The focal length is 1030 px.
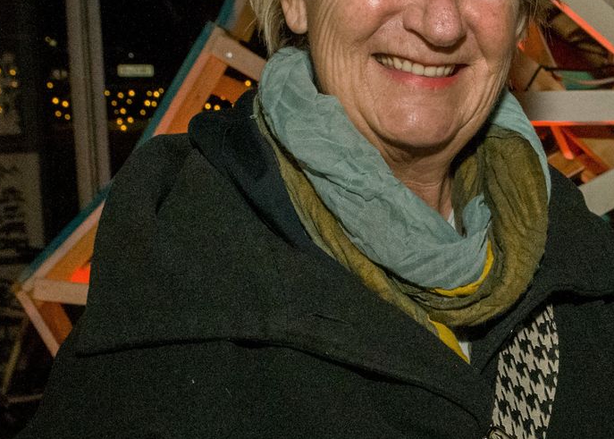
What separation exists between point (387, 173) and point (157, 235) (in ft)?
1.20

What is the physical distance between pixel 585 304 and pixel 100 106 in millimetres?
4900

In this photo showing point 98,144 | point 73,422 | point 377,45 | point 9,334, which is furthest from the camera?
point 9,334

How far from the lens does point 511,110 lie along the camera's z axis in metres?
2.00

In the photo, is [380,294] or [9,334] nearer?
[380,294]

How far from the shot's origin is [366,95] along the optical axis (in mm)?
1730

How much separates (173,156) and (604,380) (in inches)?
32.6

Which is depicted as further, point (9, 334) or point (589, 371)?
point (9, 334)

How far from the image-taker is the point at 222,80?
3.58 m

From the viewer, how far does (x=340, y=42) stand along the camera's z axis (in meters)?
1.74

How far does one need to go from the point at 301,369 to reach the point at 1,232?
666 centimetres

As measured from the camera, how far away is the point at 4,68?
7.71 m

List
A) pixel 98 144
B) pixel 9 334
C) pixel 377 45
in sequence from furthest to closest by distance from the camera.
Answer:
1. pixel 9 334
2. pixel 98 144
3. pixel 377 45

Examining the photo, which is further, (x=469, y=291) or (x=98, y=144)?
(x=98, y=144)

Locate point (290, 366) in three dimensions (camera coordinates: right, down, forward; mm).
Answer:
(-23, 210, 1493)

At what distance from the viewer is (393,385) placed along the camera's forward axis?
154 cm

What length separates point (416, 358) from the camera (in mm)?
1509

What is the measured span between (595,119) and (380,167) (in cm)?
167

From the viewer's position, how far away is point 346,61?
174 cm

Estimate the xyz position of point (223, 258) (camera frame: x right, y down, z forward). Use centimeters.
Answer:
(-12, 6, 152)

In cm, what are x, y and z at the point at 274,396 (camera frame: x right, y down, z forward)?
(-4, 25, 149)

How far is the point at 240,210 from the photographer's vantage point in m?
1.59

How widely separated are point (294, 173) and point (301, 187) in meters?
0.03
